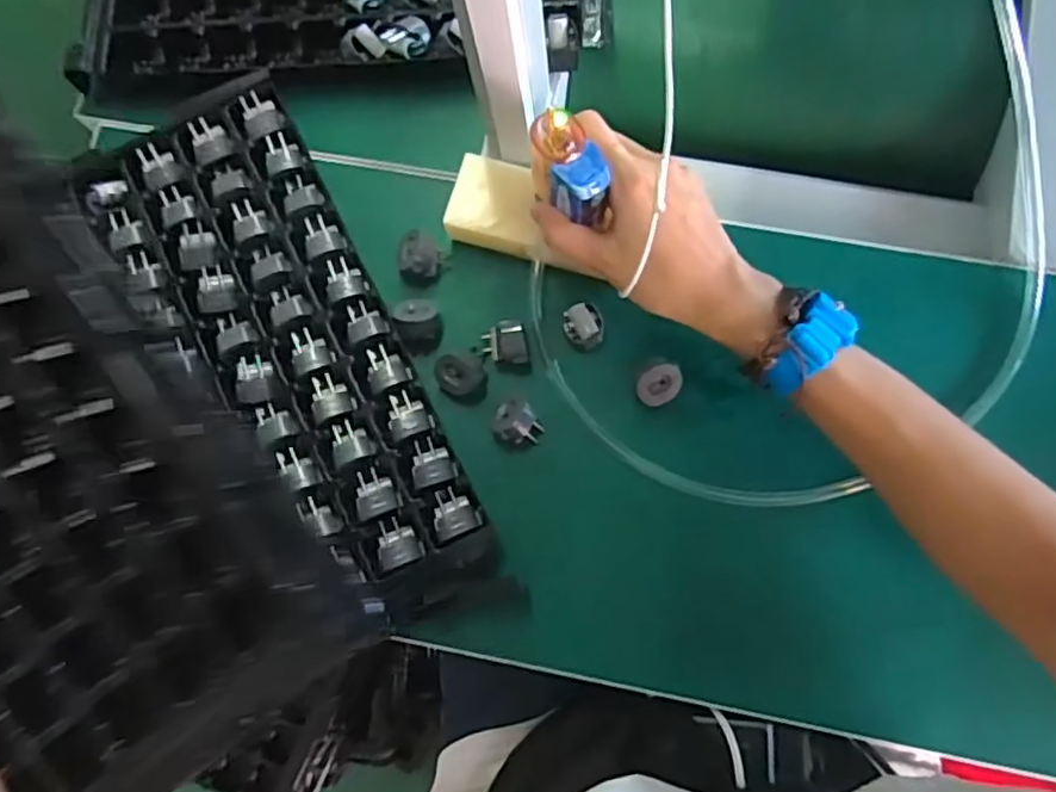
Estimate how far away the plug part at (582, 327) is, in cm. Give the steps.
Edge pixels: (584, 301), (584, 352)
Physical span ≈ 3.2 cm
Span in the image = 352 - 301 = 51 px
Focal length ≈ 740 px
Depth = focal length · physical span / span in the image = 740 · 3.2 / 51 = 46.4 cm
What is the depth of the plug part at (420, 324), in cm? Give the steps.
Edge pixels: (417, 298), (417, 356)
Physical span ≈ 3.7 cm
Span in the image = 356 - 298 = 58 px
Depth = focal length · physical span / span in the image = 740 · 3.7 / 58 = 47.2 cm
